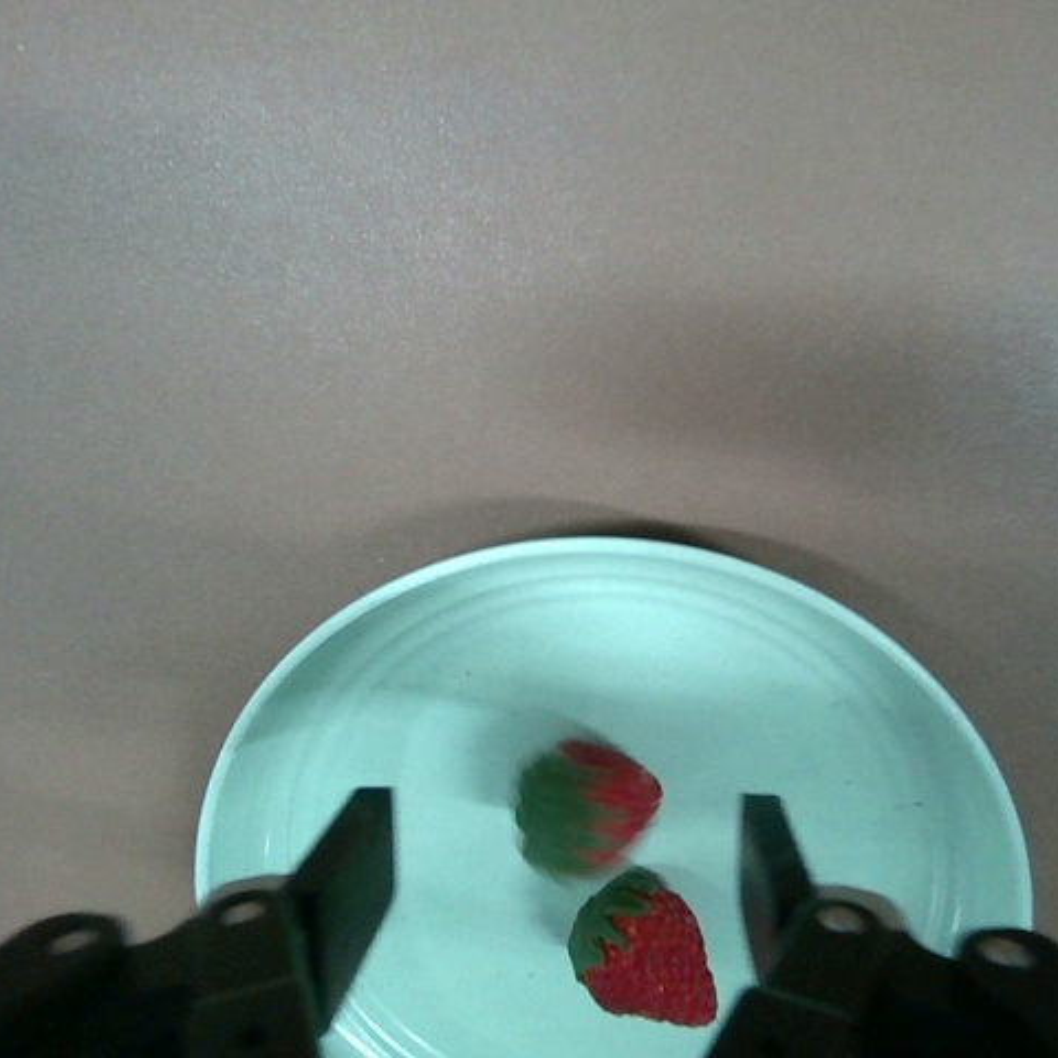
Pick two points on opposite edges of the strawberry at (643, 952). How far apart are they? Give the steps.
Real size ≈ 3.2 cm
Edges: (576, 969), (702, 938)
Size in the image = √((702 − 576)² + (969 − 938)²) = 130 px
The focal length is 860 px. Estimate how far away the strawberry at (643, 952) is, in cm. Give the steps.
Distance from the camera = focal length × real size ÷ size in the image = 860 × 3.2 ÷ 130 = 21.2 cm
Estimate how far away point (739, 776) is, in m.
0.214
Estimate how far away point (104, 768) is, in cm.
22.9
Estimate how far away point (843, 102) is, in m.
0.177
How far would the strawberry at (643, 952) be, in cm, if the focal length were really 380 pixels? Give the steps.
Distance from the camera = focal length × real size ÷ size in the image = 380 × 3.2 ÷ 130 = 9.4 cm
